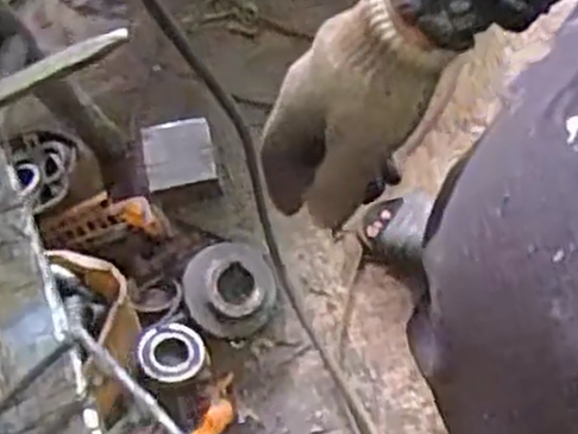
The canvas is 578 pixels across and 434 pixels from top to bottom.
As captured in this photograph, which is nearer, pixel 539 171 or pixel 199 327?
pixel 539 171

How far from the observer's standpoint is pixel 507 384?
12.20 inches

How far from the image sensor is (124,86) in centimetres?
134.8

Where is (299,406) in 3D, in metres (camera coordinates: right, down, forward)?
(0.016, 0.270, 1.248)

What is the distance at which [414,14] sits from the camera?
0.41 meters

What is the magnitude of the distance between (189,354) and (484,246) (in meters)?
0.93

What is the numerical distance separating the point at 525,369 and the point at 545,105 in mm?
95

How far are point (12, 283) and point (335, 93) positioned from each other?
0.18 metres

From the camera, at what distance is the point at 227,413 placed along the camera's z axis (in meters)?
1.22

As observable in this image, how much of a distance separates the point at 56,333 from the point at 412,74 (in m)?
0.21

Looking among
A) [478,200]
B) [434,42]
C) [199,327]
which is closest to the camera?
[478,200]

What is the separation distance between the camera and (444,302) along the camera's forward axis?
36.0 centimetres

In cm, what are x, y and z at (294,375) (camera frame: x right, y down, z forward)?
(0.9, 22.7, 125.3)

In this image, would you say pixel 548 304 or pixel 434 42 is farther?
pixel 434 42

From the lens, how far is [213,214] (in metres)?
1.31

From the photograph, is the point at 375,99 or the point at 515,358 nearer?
the point at 515,358

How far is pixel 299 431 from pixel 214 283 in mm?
243

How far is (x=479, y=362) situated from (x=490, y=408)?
0.02m

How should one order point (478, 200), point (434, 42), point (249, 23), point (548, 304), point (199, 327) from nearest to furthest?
1. point (548, 304)
2. point (478, 200)
3. point (434, 42)
4. point (199, 327)
5. point (249, 23)

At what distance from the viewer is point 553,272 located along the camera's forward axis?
0.909ft

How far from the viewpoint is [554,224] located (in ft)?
0.91

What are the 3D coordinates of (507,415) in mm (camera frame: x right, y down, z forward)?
(79, 72, 312)

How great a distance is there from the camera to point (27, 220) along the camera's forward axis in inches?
16.17
